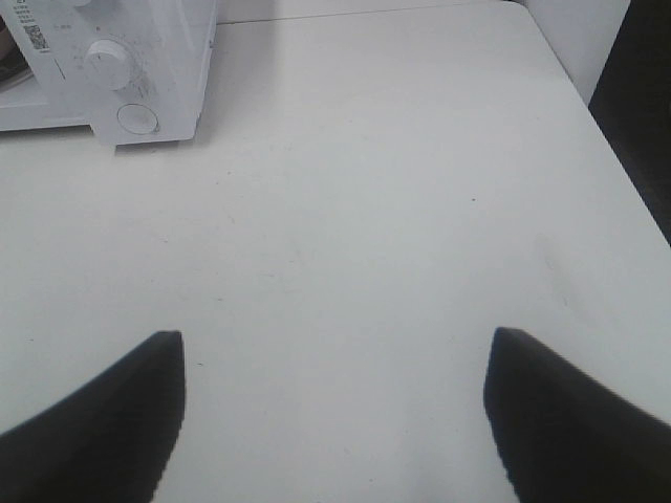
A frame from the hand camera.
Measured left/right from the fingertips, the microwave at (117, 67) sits 6.7in left.
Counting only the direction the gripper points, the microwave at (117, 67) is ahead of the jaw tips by 14.0in.
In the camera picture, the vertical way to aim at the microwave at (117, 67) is up.
